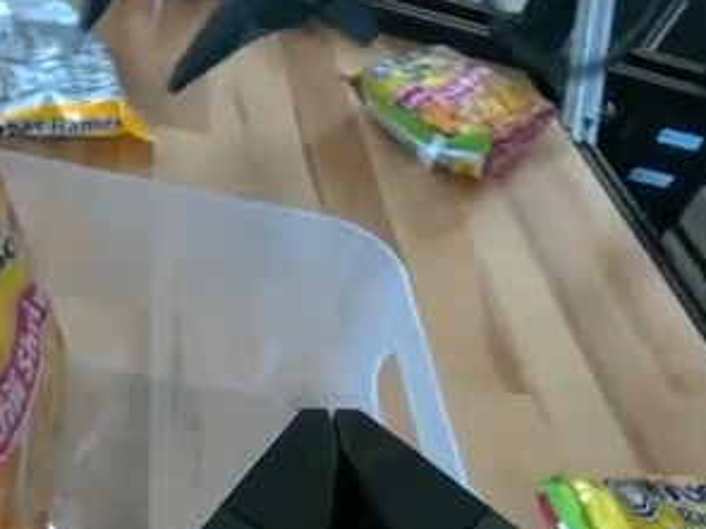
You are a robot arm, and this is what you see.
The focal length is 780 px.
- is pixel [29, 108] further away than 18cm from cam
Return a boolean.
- true
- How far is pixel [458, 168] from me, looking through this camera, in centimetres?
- The camera is 48.4cm from pixel [458, 168].
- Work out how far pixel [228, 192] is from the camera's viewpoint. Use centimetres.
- 40.1cm from the camera.
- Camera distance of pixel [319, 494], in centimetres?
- Roughly 7.6cm from the viewpoint.
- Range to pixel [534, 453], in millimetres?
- About 339mm.
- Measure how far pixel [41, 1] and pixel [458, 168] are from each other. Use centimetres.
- I'd say 25.4cm.
